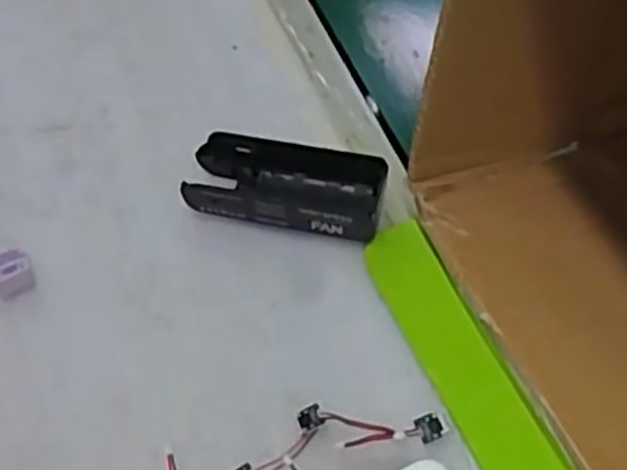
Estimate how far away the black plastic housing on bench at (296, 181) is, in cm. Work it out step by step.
Endpoints: (180, 184), (378, 221)
True span ≈ 11.2 cm
Span in the image = √((378 − 180)² + (221 − 184)²) = 201 px
Focal length ≈ 820 px
Distance = focal length × true span ÷ span in the image = 820 × 11.2 ÷ 201 = 45.7 cm
